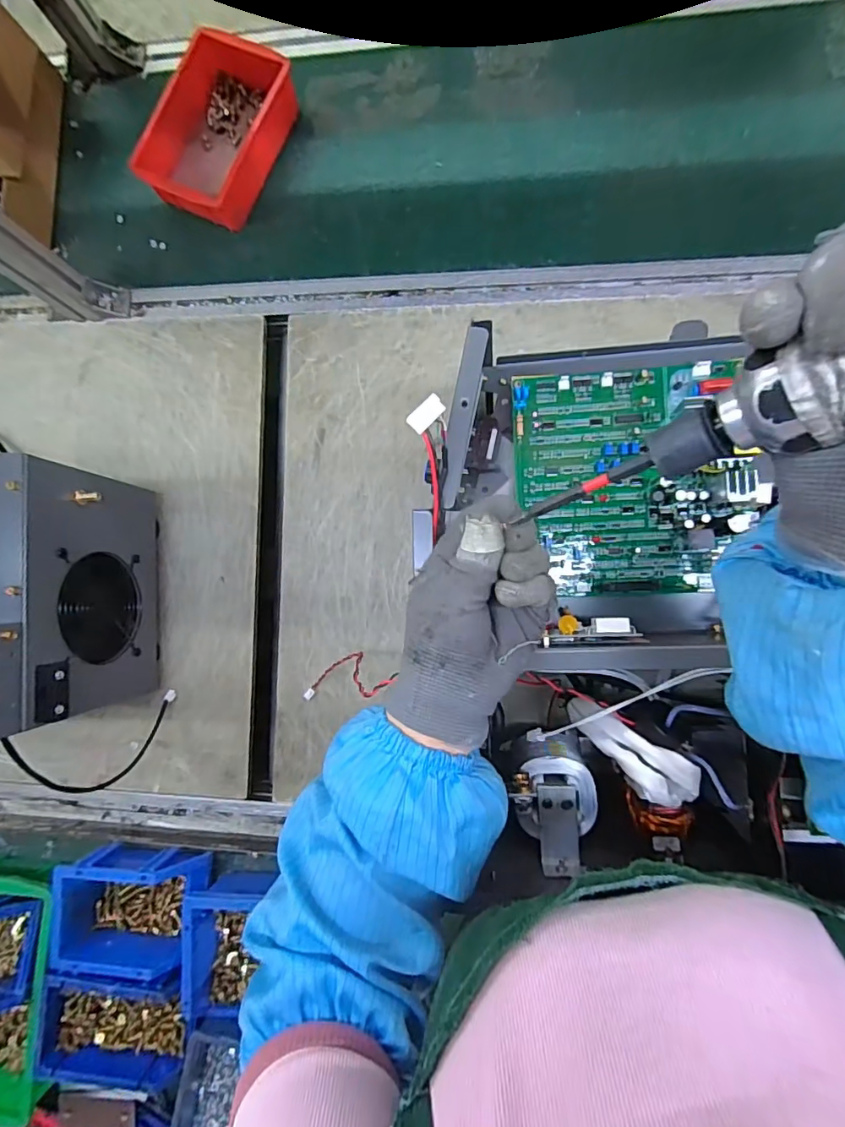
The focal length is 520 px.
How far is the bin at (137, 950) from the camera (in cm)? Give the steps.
Edge pixels: (51, 883), (209, 883)
True size ~ 17.4 cm
Size in pixels = 209 - 51 = 158 px
Depth = focal length * true size / size in pixels = 520 * 17.4 / 158 = 57.3 cm
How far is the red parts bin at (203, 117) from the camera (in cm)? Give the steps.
Edge pixels: (262, 45), (180, 210)
True size ~ 23.1 cm
Size in pixels = sqrt((262 - 180)**2 + (210 - 45)**2) = 184 px
Depth = focal length * true size / size in pixels = 520 * 23.1 / 184 = 65.3 cm
